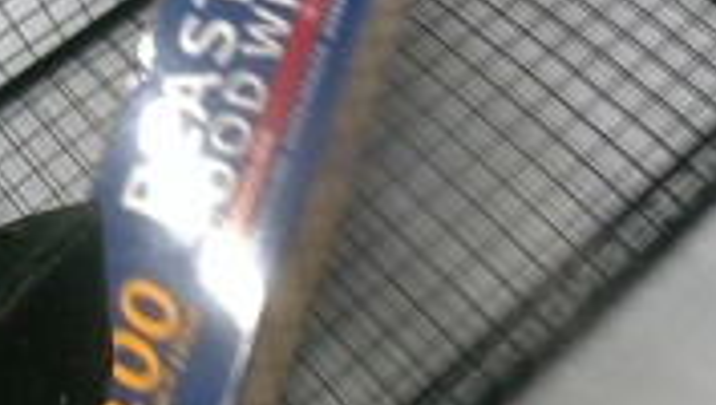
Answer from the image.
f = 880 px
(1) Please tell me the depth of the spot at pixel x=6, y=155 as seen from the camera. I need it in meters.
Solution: around 0.319 m
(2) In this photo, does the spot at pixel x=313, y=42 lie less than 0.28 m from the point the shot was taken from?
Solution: yes
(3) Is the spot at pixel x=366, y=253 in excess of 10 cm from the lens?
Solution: yes
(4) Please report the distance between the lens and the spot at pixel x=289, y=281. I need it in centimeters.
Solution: around 21.3 cm
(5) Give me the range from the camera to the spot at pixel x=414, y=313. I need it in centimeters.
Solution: around 28.5 cm
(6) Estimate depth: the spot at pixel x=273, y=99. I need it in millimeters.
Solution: around 211 mm
